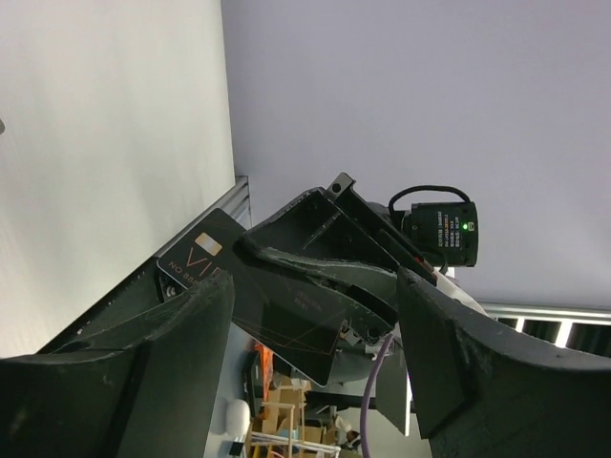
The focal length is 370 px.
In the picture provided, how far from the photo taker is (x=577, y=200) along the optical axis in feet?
2.455

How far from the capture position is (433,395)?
10.0 cm

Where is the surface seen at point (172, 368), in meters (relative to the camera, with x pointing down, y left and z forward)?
(0.033, 0.032, 0.087)

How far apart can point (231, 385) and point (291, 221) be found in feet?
2.287

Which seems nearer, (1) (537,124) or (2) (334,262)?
(2) (334,262)

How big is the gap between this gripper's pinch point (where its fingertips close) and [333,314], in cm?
4.6

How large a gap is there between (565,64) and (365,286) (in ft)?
2.266

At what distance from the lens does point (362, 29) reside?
26.92 inches

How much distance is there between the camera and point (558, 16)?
631mm

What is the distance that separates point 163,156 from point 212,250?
35.1 cm

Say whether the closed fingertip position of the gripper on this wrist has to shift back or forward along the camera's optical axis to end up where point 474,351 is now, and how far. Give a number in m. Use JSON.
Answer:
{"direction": "back", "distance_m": 0.075}

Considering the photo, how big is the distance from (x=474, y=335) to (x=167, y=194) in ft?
1.583

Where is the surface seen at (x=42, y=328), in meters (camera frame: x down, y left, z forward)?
(0.082, 0.223, 0.307)

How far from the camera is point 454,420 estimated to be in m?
0.085

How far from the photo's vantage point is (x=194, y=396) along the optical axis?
0.336 ft

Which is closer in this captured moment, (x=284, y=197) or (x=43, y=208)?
(x=43, y=208)

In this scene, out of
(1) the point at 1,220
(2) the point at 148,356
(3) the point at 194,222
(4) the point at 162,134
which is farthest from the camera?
(3) the point at 194,222

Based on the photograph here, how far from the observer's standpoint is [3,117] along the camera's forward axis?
26.4 cm

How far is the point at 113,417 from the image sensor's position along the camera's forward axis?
0.063 meters

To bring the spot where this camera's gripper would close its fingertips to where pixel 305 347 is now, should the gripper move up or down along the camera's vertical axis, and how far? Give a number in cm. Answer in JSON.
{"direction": "down", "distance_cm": 3.8}

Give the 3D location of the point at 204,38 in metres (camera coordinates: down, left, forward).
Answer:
(-0.302, 0.167, 0.585)

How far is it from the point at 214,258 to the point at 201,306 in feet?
0.241

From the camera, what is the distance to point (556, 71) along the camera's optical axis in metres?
0.663

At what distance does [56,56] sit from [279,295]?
0.291 metres

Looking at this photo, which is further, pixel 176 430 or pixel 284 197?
pixel 284 197

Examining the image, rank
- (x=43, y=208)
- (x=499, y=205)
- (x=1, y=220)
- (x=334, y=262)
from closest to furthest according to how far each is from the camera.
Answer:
(x=334, y=262), (x=1, y=220), (x=43, y=208), (x=499, y=205)

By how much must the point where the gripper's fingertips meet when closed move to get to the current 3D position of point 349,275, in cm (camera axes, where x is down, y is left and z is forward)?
(0.7, -2.1, 6.2)
